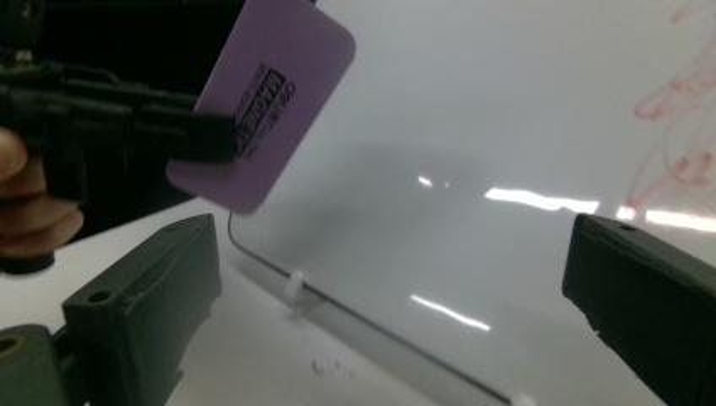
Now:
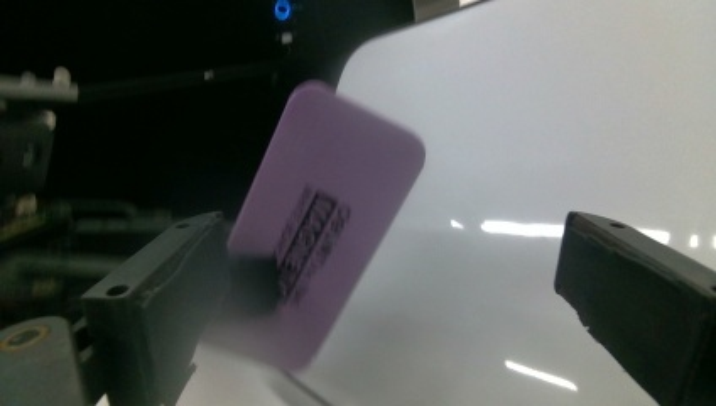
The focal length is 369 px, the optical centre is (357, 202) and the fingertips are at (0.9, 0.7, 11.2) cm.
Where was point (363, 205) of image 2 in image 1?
[305, 84]
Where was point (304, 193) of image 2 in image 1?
[260, 68]
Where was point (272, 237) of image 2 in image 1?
[233, 102]
